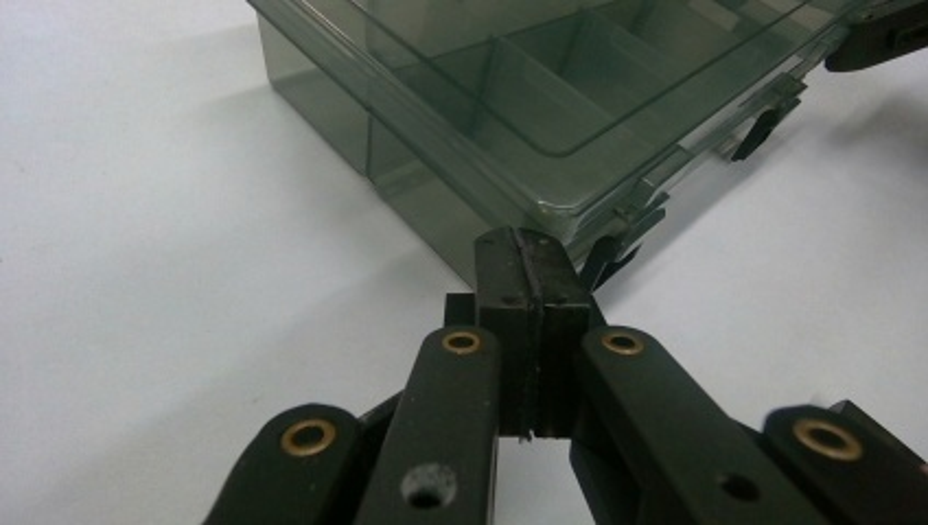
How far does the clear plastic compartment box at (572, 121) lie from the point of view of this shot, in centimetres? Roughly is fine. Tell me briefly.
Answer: It's 13 centimeters away.
